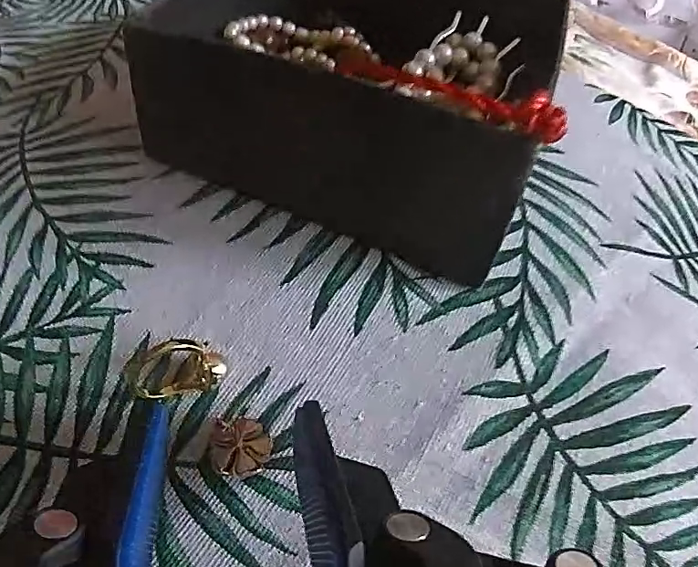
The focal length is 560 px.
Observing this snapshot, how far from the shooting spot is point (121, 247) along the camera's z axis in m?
0.166

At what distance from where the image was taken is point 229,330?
15.2cm

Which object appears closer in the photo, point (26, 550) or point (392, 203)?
point (26, 550)

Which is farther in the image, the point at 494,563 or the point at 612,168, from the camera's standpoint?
the point at 612,168

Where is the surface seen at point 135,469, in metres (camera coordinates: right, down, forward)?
(-0.034, 0.031, 0.085)

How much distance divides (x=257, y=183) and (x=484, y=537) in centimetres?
12.5

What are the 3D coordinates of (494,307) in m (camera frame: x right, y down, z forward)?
(0.045, 0.007, 0.168)

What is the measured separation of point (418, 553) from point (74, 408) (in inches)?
3.86

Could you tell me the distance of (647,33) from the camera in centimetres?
164.0

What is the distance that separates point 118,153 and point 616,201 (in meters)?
0.197

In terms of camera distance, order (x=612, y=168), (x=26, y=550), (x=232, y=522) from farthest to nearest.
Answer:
(x=612, y=168), (x=232, y=522), (x=26, y=550)

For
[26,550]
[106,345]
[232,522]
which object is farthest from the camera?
[106,345]

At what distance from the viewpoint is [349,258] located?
17.3cm

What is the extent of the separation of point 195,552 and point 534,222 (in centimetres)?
15.3

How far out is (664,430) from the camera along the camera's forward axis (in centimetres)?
14.6

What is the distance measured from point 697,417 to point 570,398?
4.9 centimetres

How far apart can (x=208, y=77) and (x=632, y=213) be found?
6.61 inches

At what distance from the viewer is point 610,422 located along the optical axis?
0.146 m

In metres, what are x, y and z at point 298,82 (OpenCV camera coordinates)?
(-0.012, -0.053, 0.142)

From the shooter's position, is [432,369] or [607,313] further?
[607,313]

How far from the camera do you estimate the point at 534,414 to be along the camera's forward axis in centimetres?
14.6

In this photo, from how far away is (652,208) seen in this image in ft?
0.688

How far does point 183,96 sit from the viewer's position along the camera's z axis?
0.162m
